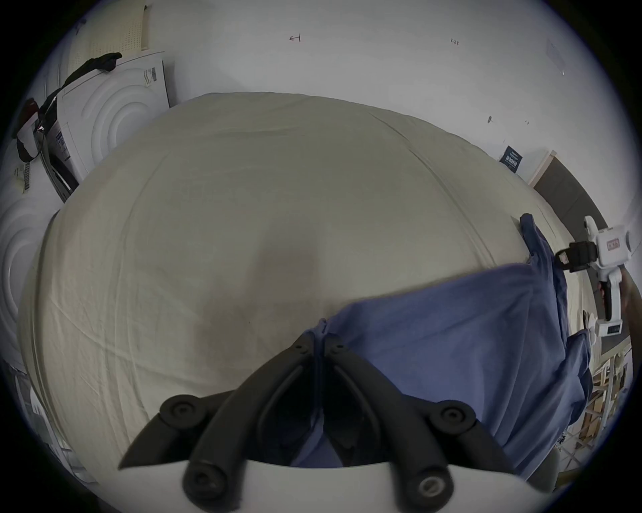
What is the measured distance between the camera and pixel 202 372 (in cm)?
9.4

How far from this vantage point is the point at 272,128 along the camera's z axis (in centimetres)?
28.3

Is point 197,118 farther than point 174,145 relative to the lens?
Yes

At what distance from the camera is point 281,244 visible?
0.153m

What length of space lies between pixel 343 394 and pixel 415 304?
0.095 meters

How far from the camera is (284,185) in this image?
194mm

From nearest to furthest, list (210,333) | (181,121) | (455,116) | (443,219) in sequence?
(210,333)
(443,219)
(181,121)
(455,116)

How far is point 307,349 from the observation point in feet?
0.280

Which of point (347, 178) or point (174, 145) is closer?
point (347, 178)

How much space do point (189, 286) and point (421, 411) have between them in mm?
161

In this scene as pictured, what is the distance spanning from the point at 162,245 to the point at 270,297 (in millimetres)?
119

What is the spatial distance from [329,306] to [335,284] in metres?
0.017

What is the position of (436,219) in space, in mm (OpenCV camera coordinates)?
(139, -46, 201)

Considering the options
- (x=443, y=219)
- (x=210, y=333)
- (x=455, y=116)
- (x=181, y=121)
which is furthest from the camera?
(x=455, y=116)

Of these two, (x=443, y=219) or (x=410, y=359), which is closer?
(x=410, y=359)

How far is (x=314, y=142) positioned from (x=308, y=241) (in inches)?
7.78

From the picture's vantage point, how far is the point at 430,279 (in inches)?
6.04

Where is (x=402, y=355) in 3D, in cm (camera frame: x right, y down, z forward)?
(5.6, 6.9, 11.4)

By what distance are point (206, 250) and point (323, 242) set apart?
100 millimetres

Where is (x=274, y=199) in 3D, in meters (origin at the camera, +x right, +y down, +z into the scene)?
(-0.047, -0.058, 0.180)

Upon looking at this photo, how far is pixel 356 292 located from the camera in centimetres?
13.9

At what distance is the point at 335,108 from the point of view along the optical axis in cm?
43.0

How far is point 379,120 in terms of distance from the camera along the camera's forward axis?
1.377ft
